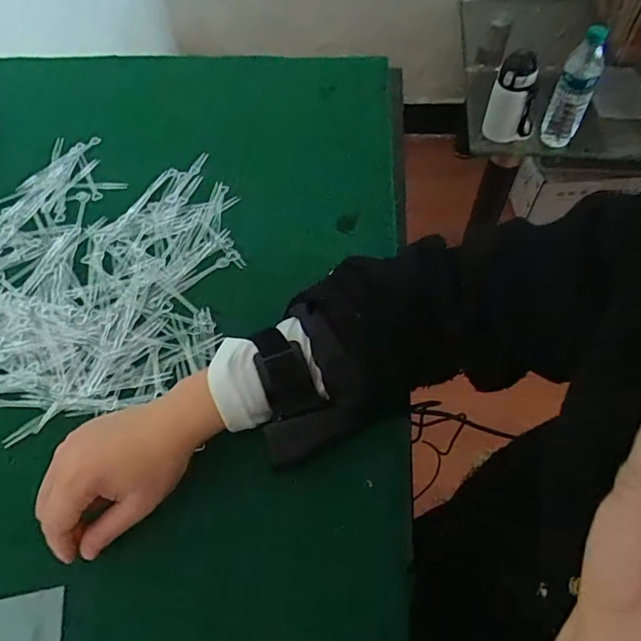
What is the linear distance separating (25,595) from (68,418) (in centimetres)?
12.6

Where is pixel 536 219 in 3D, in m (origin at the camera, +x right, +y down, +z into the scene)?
(0.590, -0.275, 1.370)

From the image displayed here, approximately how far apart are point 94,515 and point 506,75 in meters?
0.95

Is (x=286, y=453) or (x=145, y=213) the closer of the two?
(x=286, y=453)

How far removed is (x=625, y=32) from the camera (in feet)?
3.50

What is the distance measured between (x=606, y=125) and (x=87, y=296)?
39.84 inches

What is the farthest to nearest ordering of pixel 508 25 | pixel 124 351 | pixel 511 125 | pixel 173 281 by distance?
pixel 508 25
pixel 511 125
pixel 173 281
pixel 124 351

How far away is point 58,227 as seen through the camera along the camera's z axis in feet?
1.71

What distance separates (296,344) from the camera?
36.6 centimetres

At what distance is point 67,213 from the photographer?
532mm

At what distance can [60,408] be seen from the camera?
40.9 centimetres

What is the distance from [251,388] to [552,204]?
123.2 cm

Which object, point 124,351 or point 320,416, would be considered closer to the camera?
point 320,416

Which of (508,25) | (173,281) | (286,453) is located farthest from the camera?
(508,25)

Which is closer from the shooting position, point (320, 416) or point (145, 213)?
point (320, 416)

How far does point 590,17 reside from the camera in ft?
3.96

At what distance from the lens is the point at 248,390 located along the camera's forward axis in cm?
34.9

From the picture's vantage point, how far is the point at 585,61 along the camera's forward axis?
2.896ft

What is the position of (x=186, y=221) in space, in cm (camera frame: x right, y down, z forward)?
(-13.6, -10.1, 50.9)

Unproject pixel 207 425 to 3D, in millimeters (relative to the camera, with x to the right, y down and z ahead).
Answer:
(-79, 73, 349)

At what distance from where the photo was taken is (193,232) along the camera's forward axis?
50.3 cm

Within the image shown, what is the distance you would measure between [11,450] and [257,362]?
217 mm

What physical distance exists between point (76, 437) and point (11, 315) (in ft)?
0.62
